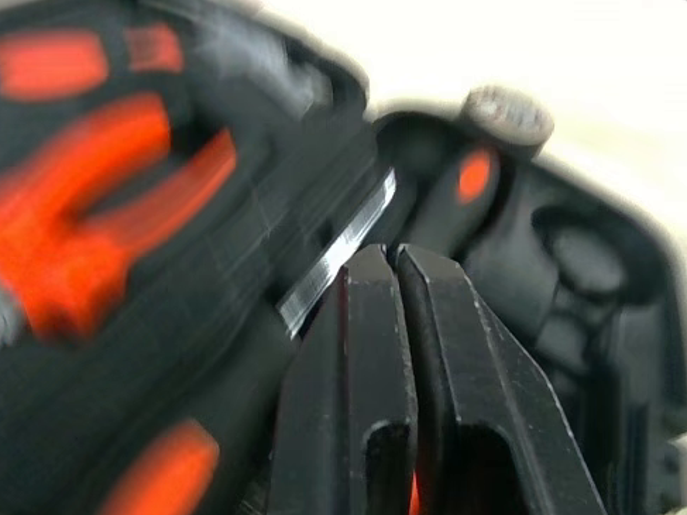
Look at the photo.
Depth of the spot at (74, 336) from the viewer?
Approximately 13.3 centimeters
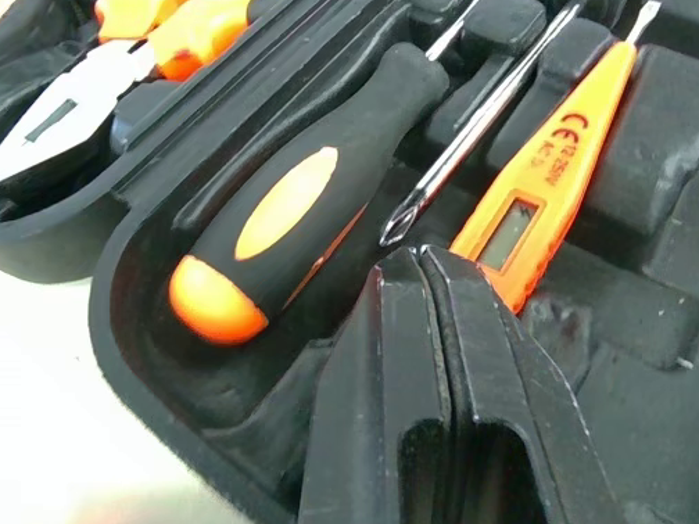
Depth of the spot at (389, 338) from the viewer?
Approximately 6.8 centimeters
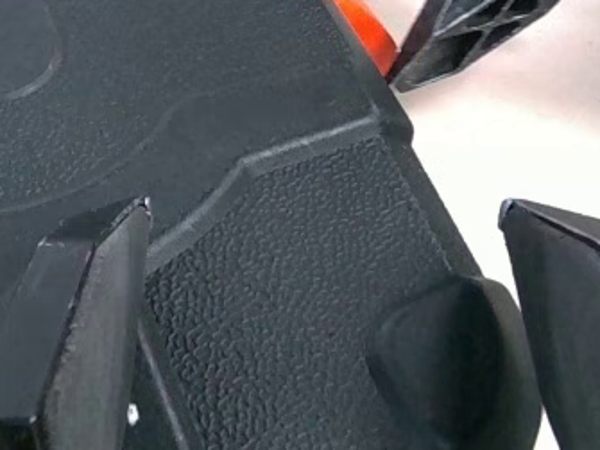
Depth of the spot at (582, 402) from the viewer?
Approximately 8.1 centimeters
